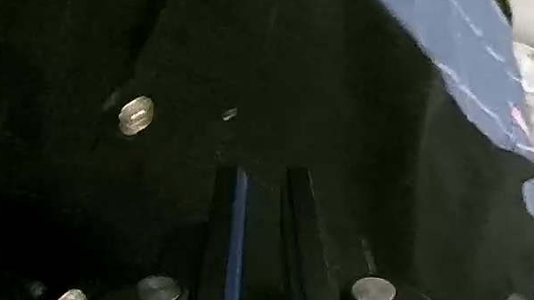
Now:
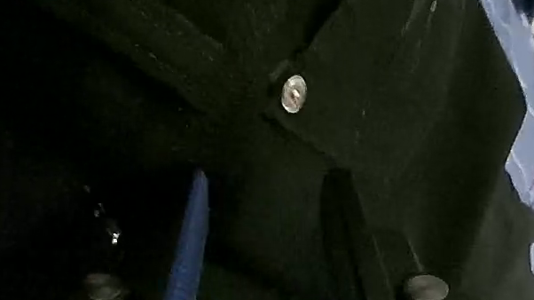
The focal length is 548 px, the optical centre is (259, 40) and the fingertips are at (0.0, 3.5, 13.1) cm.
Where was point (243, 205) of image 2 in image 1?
[115, 225]
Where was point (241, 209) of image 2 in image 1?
[115, 228]
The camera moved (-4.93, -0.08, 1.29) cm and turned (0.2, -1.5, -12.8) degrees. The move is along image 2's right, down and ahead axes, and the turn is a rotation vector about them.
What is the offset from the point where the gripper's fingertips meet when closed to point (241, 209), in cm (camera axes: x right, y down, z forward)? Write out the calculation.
In image 1: (115, 228)
Lens distortion: too large to triangulate
Estimated depth ≈ 14.2 cm
Right of the camera = (x - centre x) * depth / focal length = (241 - 259) * 14.2 / 548 = -0.5 cm
Down from the camera = (y - centre y) * depth / focal length = (209 - 40) * 14.2 / 548 = 4.4 cm
Offset = (right, down, depth) - fingertips = (-0.5, 4.4, 14.2) - (0.0, 3.5, 13.1) = (-0.5, 0.9, 1.1) cm
Between the fingers? maybe
